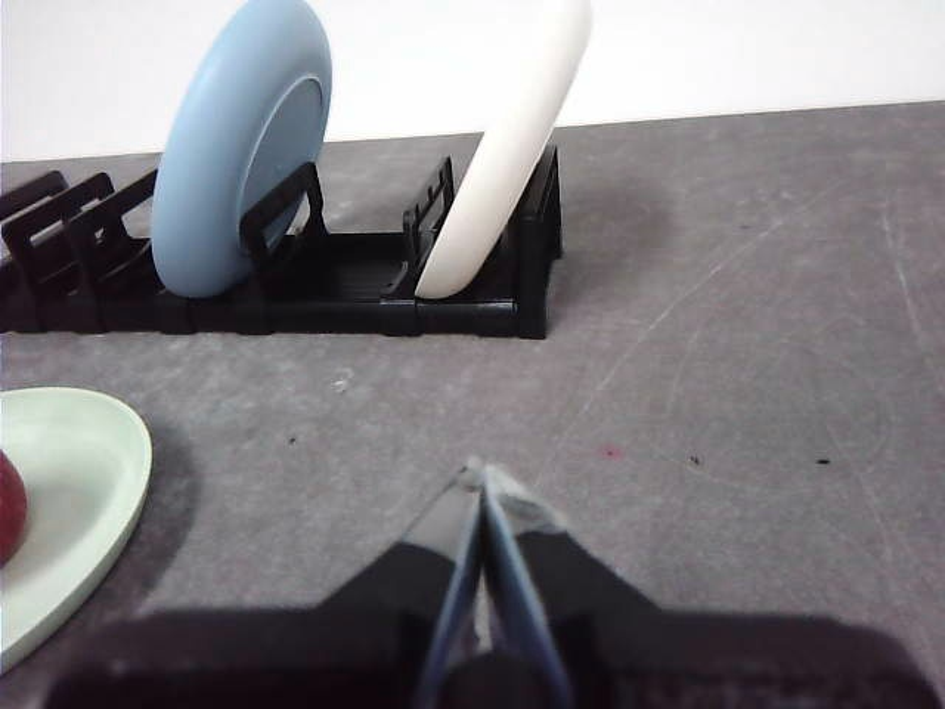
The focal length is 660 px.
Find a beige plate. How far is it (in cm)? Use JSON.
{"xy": [510, 135], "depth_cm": 29.7}
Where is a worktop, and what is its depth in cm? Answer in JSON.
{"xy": [737, 368], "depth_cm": 34.5}
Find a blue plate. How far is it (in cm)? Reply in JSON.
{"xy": [244, 141], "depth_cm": 34.0}
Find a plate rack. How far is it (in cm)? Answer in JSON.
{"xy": [371, 290], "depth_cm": 45.2}
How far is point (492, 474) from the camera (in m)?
0.13
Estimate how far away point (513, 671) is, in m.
0.10
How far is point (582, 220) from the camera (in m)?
0.52
